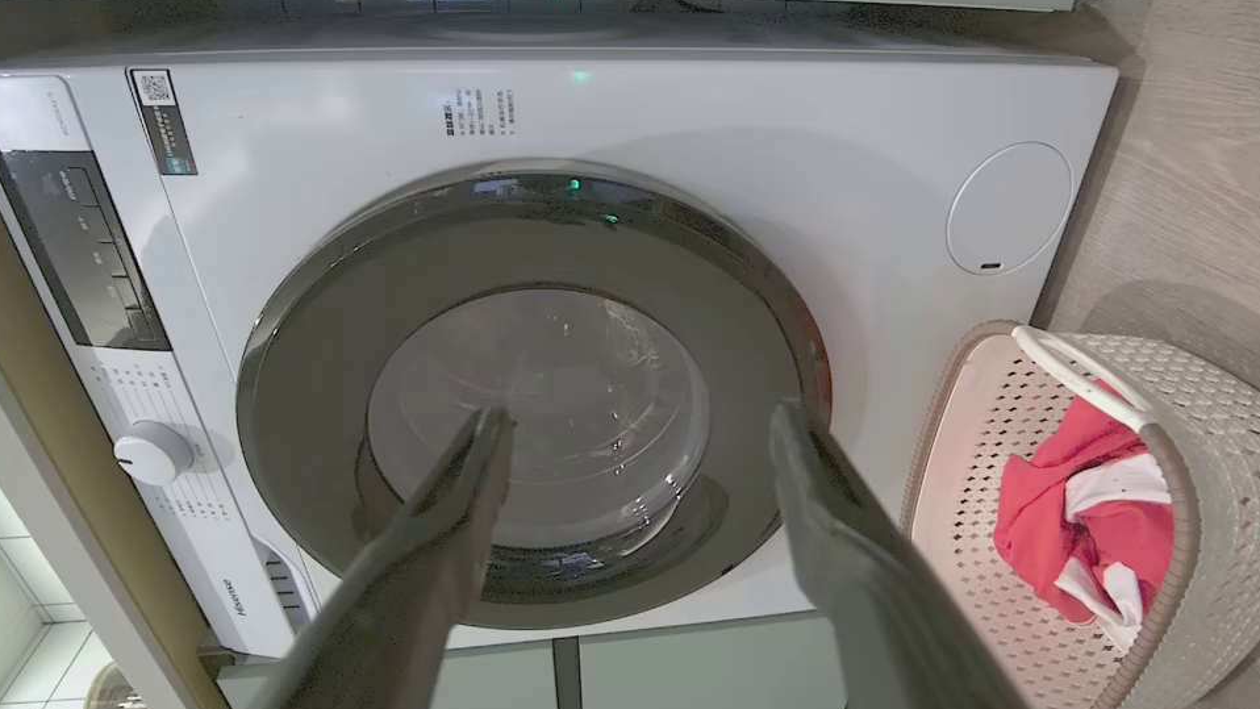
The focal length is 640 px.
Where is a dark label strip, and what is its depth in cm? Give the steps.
Position in the image: (161, 119)
Edge pixels: (147, 69), (182, 175)
Size in pixels = √((182 - 147)² + (175 - 69)²) = 112 px
True size ≈ 6.9 cm
Distance from the camera = focal length × true size / size in pixels = 640 × 6.9 / 112 = 39.4 cm
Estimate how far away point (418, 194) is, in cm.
40.4
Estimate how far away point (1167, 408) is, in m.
0.355
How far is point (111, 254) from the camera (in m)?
0.458
